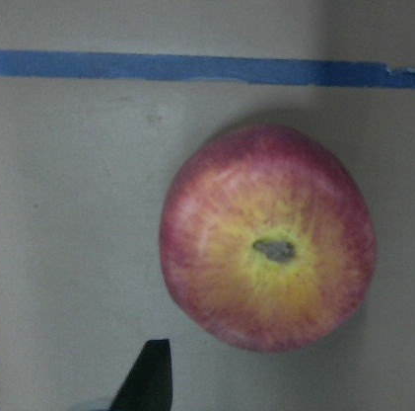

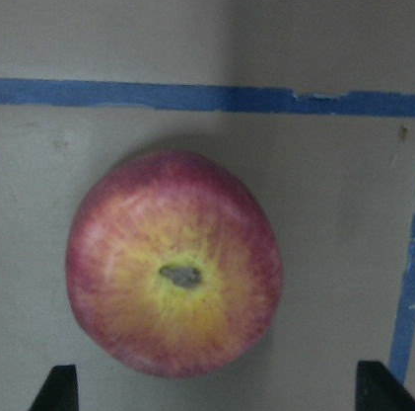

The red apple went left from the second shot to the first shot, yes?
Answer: no
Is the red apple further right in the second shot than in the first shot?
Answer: no
